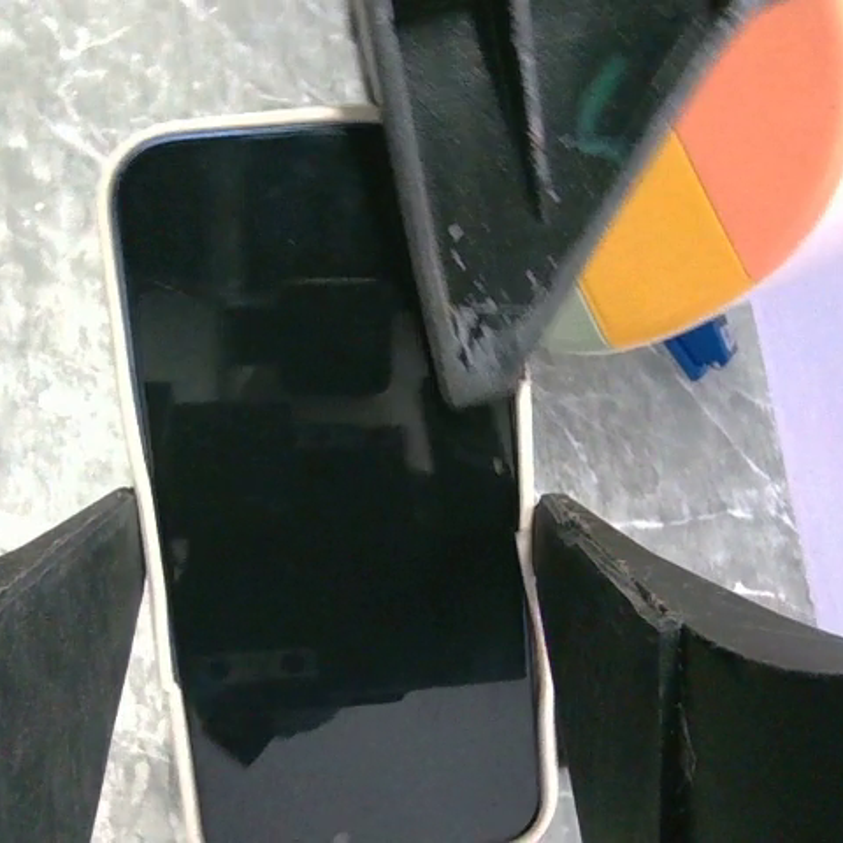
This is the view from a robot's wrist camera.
Determine the axial distance between the fingertips and the cream phone case at pixel (123, 355). Answer in metres. Digits only.
0.017
Where is the cream phone case at pixel (123, 355) left-right relative to the gripper fingers, and how far? Answer in metres.
left: 0.040
what depth is the black-screened phone at pixel (329, 529) at
Answer in metres. Digits only.
0.146
